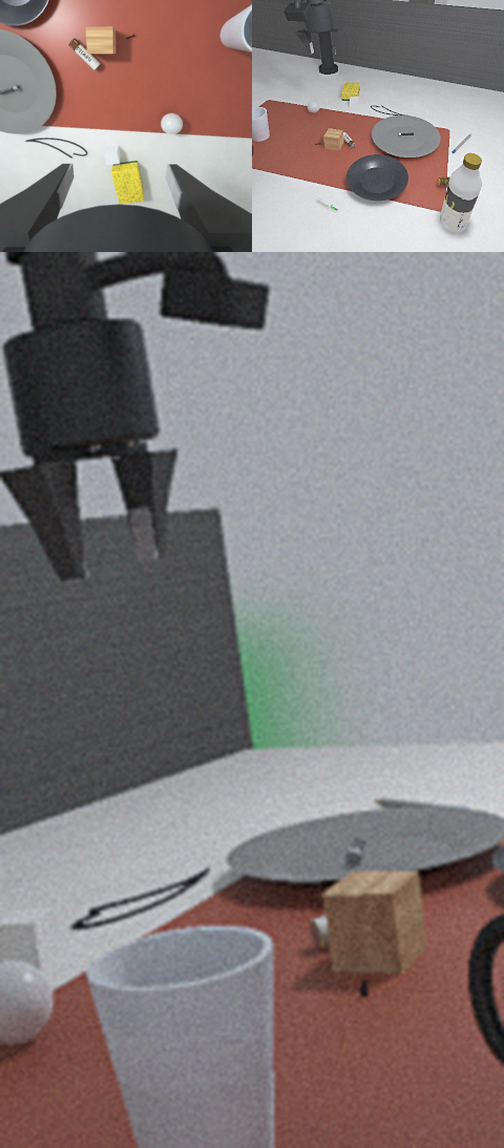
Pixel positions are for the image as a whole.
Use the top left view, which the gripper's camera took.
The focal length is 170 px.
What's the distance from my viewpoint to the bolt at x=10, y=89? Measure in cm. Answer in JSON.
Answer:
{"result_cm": 34.6}
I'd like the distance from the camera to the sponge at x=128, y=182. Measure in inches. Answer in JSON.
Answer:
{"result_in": 15.7}
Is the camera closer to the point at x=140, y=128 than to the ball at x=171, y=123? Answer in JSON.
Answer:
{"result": false}
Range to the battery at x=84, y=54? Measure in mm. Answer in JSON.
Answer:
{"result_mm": 309}
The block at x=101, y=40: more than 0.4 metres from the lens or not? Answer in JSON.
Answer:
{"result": false}
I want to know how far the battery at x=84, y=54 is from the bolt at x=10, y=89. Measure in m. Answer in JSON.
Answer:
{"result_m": 0.175}
